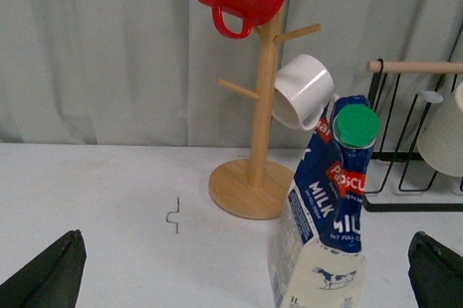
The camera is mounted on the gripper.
In 'the cup is ___ the camera than the green cap at (356, 125)', which phrase, farther from or closer to, would make the sentence right?
A: closer to
B: farther from
B
Judging sizes from this photo as if everything were the same distance away, would you overestimate or underestimate the size of the cup relative to the green cap at (356, 125)?
A: overestimate
B: underestimate
B
If the robot was trying to centre the cup, did its aim overshoot to the right?
A: no
B: yes
A
If this image were spun half a turn, would the gripper appear right of the cup?
A: yes
B: no
A
